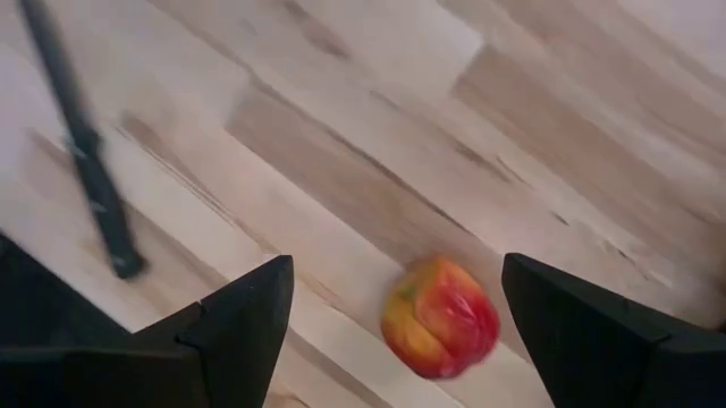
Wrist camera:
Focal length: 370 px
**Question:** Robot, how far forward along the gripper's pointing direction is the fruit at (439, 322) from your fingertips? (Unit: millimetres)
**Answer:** 52

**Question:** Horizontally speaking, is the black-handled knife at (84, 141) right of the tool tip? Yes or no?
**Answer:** No

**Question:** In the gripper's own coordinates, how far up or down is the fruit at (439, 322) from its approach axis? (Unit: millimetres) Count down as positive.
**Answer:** 62

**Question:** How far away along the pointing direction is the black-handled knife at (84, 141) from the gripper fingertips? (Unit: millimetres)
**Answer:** 150

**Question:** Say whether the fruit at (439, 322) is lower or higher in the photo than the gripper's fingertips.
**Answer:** Lower

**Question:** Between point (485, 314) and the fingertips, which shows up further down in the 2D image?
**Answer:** Point (485, 314)

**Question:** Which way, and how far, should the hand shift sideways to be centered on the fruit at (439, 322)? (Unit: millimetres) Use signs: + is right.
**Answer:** 23

